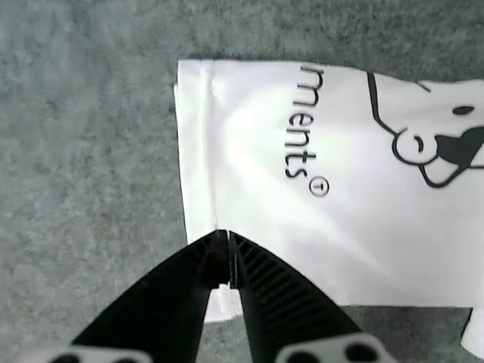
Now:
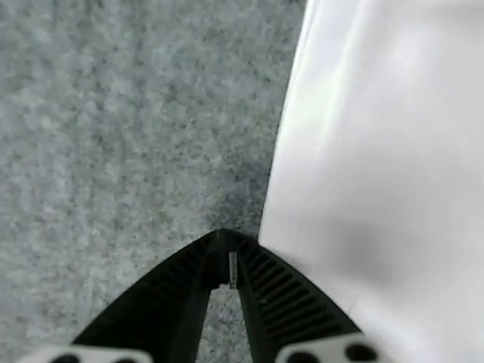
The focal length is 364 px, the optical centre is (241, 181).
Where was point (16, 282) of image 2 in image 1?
[91, 301]
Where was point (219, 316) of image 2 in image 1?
hidden
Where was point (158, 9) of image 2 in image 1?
[135, 161]
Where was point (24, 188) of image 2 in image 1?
[88, 252]
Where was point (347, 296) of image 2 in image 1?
hidden
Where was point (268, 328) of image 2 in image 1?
on the gripper
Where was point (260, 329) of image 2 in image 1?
on the gripper
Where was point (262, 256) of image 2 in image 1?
on the gripper
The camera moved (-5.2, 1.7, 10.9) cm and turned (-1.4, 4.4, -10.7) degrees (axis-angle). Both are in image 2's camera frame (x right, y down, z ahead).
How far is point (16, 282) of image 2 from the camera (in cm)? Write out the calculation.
Match in image 1: (91, 301)
Lens distortion: small
With the camera's turn undone = (91, 301) rotated by (1.4, -4.4, 10.7) degrees = (39, 262)
Parallax in x = 39 - 16 = 23 px
Pixels from centre = 39 - 241 = -202 px
Depth = (focal length * move right - pixels from centre * move ahead) / parallax = (364 * (-5.2) - (-202) * 10.9) / 23 = (-1892.8 - (-2201.8)) / 23 = 309 / 23 = 13.4 cm
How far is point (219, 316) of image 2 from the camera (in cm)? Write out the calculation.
Match in image 1: hidden, so can't triangulate
Estimated depth ~ 13.5 cm
